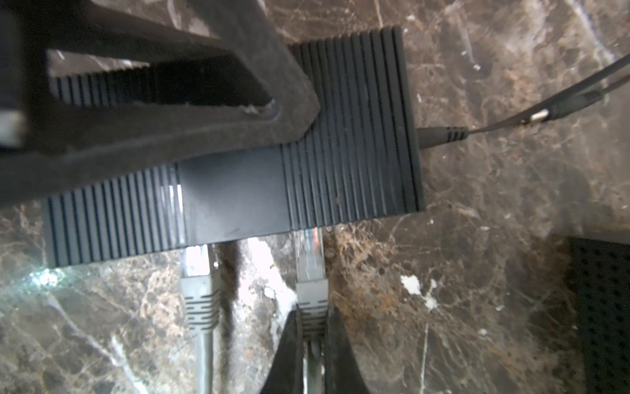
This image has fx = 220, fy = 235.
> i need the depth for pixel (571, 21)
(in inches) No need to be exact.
4
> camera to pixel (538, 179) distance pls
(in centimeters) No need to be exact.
11
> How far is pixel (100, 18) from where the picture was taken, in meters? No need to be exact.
0.07
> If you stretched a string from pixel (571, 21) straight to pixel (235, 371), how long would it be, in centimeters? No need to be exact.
23
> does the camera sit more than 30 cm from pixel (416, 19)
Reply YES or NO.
NO.
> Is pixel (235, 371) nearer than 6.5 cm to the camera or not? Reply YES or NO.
NO.
